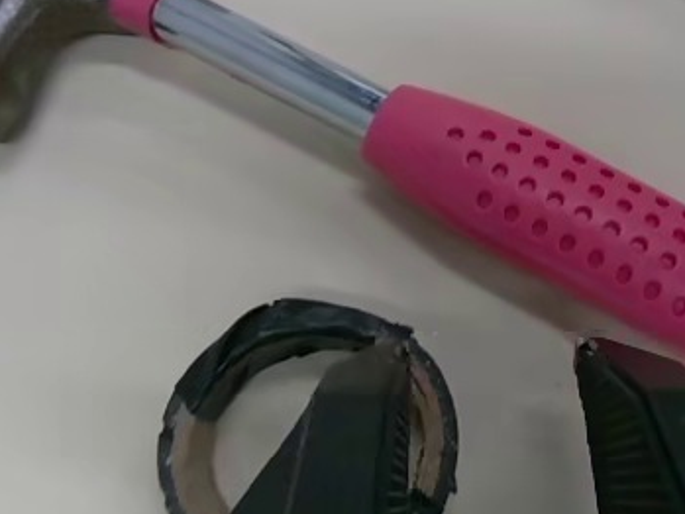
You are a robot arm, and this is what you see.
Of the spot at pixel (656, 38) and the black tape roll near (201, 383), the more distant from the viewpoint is the spot at pixel (656, 38).
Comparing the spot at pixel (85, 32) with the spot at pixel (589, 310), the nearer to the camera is the spot at pixel (589, 310).
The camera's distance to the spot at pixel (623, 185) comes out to 12 centimetres.
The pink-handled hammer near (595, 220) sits 11 centimetres from the camera.
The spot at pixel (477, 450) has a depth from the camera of 12 centimetres.
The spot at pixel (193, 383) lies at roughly 12 centimetres from the camera.
